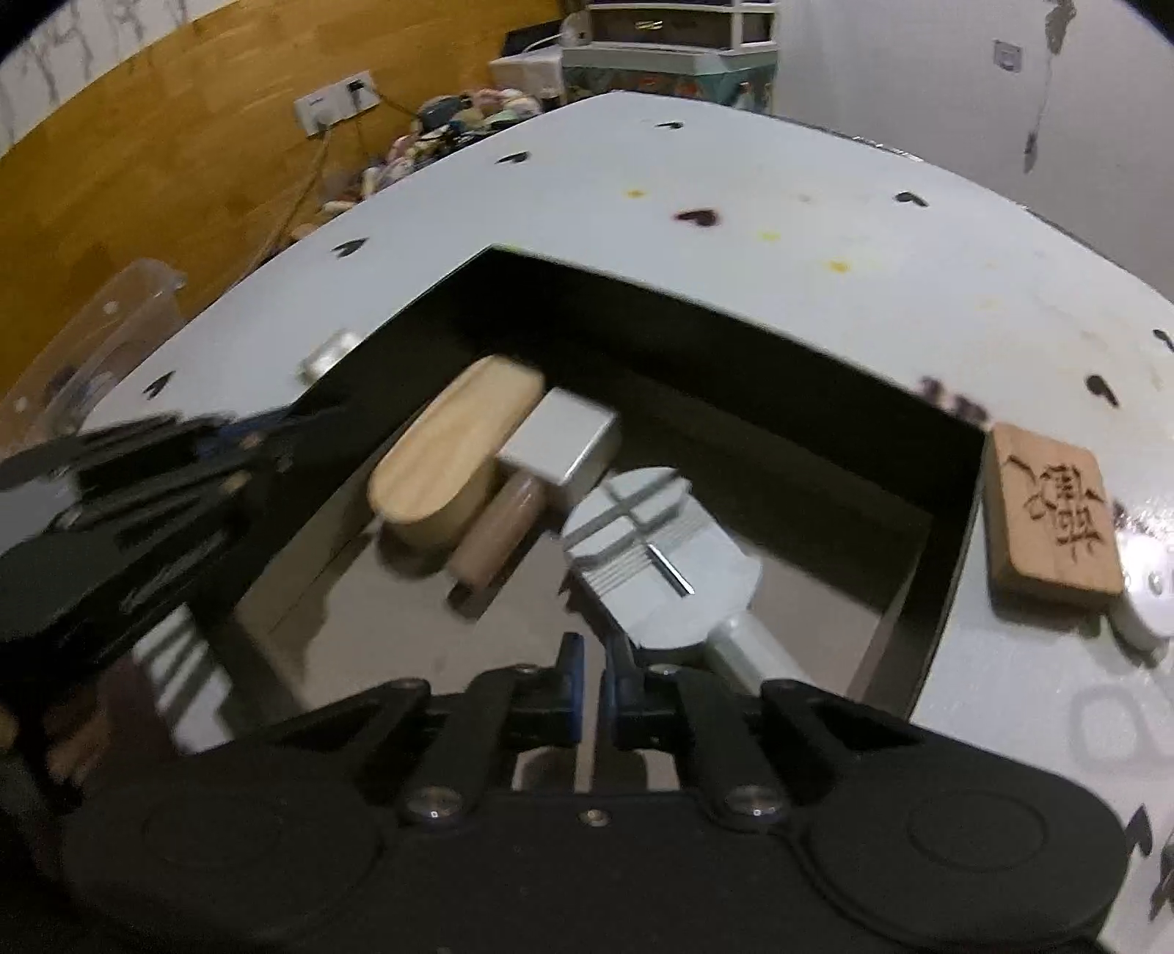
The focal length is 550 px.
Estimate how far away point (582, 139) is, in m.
0.436
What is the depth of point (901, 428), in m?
0.145
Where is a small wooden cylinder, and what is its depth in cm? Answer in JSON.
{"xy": [500, 544], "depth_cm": 18.2}
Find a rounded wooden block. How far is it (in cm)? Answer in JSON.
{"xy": [448, 456], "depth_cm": 19.4}
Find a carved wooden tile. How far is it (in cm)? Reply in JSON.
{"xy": [1050, 514], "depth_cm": 16.0}
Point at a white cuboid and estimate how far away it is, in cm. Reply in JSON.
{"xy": [566, 441], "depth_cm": 19.6}
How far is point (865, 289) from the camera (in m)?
0.270
